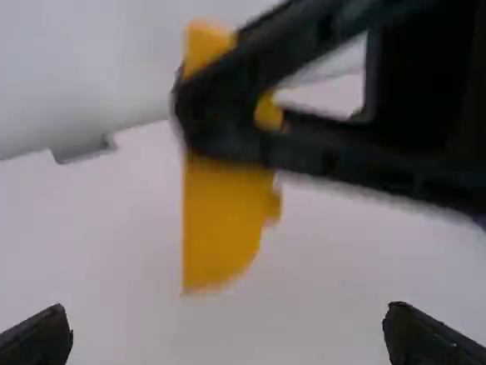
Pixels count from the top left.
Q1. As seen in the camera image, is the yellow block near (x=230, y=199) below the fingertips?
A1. No.

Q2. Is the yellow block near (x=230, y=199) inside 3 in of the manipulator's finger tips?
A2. Yes.

